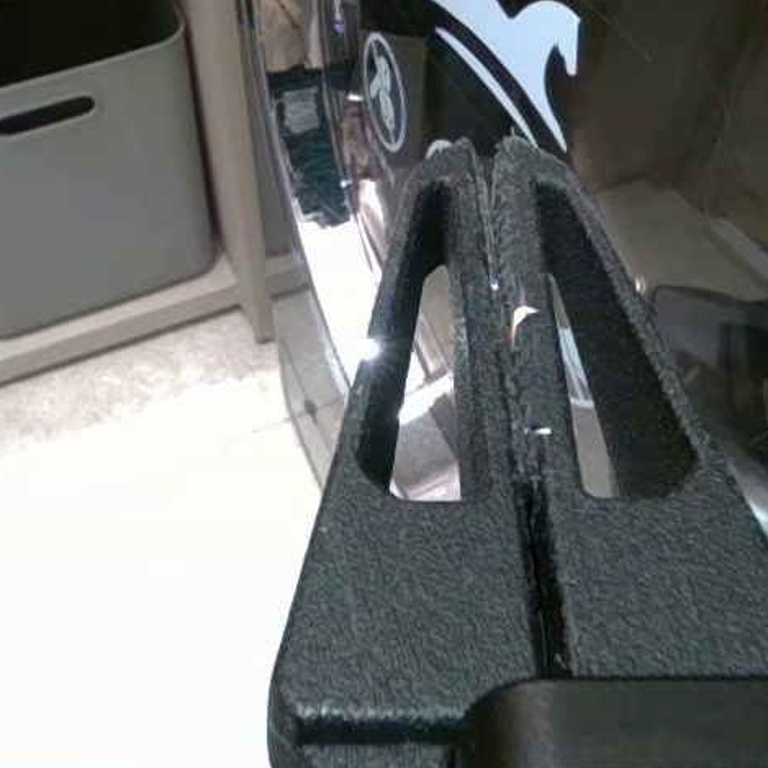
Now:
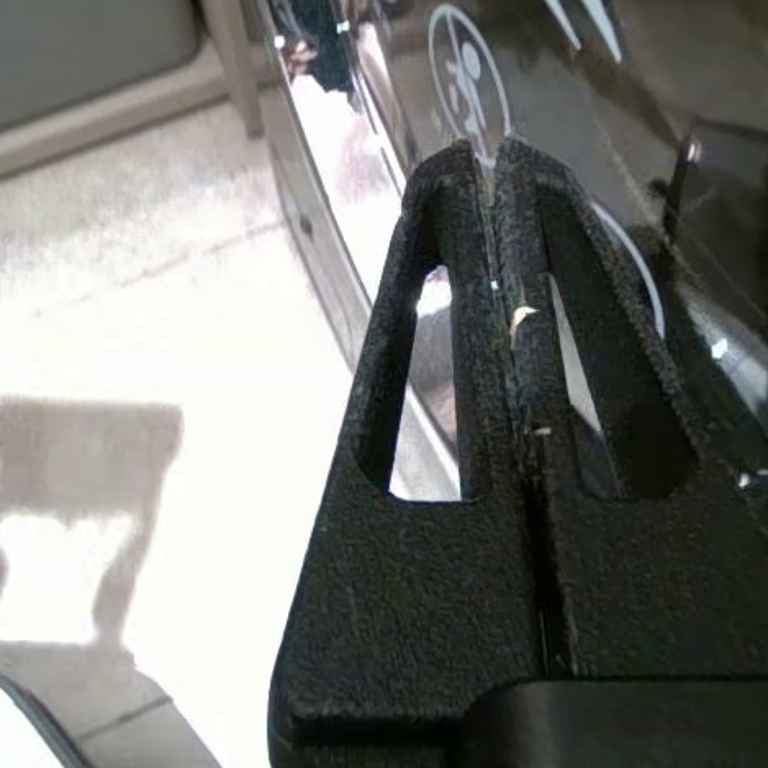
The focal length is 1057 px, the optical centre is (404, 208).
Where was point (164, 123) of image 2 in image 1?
[177, 329]
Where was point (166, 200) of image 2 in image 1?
[177, 398]
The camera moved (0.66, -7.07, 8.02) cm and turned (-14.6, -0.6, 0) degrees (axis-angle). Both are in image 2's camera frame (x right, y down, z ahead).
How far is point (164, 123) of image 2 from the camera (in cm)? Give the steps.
Same point in image 1: (177, 329)
Lens distortion: small
Without the rotation = (177, 329) rotated by (14.6, 0.6, 0) degrees = (188, 58)
Disparity in y = 58 − 123 = -65 px
Pixels from centre = 58 − 208 = -150 px
Depth = (focal length × move down − pixels from centre × move ahead) ÷ disparity = (1057 × (-7.07) − (-150) × 8.02) ÷ (-65) = (-7472.99 − (-1203)) ÷ (-65) = -6269.99 ÷ (-65) = 96.5 cm
